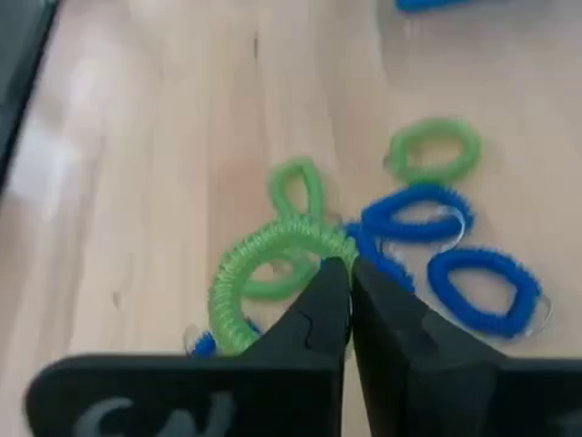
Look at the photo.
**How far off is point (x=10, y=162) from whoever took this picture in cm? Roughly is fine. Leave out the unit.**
37

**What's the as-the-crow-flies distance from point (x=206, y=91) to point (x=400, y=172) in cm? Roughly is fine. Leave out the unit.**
19

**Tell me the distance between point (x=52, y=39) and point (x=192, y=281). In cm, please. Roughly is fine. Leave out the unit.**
39

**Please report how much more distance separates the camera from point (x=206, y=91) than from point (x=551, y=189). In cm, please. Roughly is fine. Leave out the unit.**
12

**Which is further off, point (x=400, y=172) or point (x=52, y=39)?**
point (x=52, y=39)

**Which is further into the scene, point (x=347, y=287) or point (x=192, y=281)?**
point (x=192, y=281)

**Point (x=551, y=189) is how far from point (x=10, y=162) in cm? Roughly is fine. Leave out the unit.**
44

